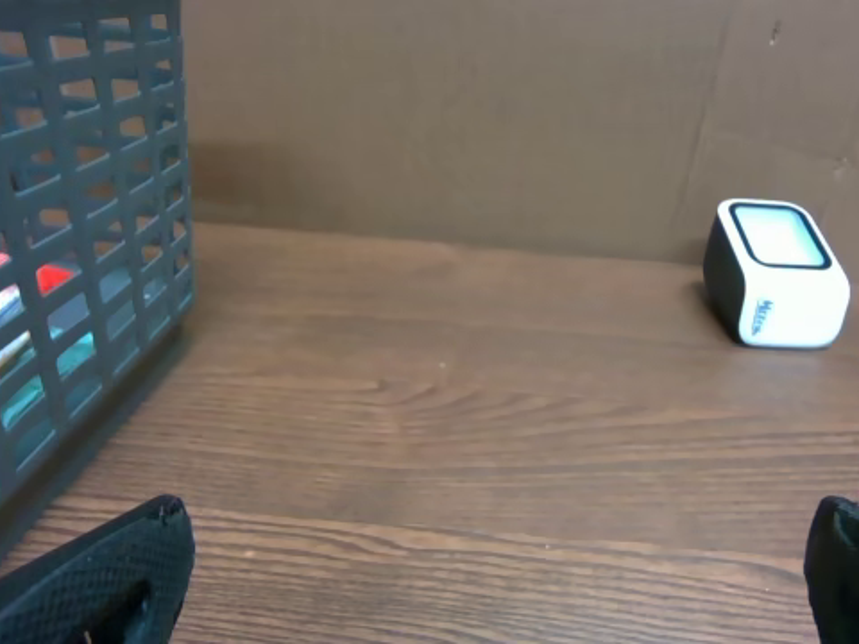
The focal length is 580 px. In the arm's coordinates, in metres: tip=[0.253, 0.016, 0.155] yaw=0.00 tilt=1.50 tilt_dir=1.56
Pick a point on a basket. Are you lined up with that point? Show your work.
Basket: pixel (24, 269)
Where the gripper would land if it went straight down: below the picture
Offset right in the picture ~ -0.190 m
Offset up in the picture ~ 0.152 m
Picture right, in the arm's axes = (cos(yaw), sin(yaw)) = (cos(0.00), sin(0.00)) = (1.000, 0.000)
Picture up, in the arm's axes = (-sin(yaw), cos(yaw)) = (0.000, 1.000)
Move = offset right * picture right + offset up * picture up = -0.190 * (1.000, 0.000) + 0.152 * (0.000, 1.000) = (-0.190, 0.152) m
Target = tip + move = (0.253, 0.016) + (-0.190, 0.152) = (0.063, 0.168) m
Length of the move = sqrt((-0.190)**2 + 0.152**2) = 0.243 m
Lined up (within 0.02 m)? 0.243 >= 0.02, so no
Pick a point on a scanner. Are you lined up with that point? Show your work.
Scanner: pixel (777, 274)
Where the gripper would land if it went straight down: below the picture
Offset right in the picture ~ 0.241 m
Offset up in the picture ~ 0.357 m
Picture right, in the arm's axes = (cos(yaw), sin(yaw)) = (cos(0.00), sin(0.00)) = (1.000, 0.000)
Picture up, in the arm's axes = (-sin(yaw), cos(yaw)) = (0.000, 1.000)
Move = offset right * picture right + offset up * picture up = 0.241 * (1.000, 0.000) + 0.357 * (0.000, 1.000) = (0.241, 0.357) m
Target = tip + move = (0.253, 0.016) + (0.241, 0.357) = (0.494, 0.373) m
Length of the move = sqrt(0.241**2 + 0.357**2) = 0.431 m
Lined up (within 0.02 m)? 0.431 >= 0.02, so no
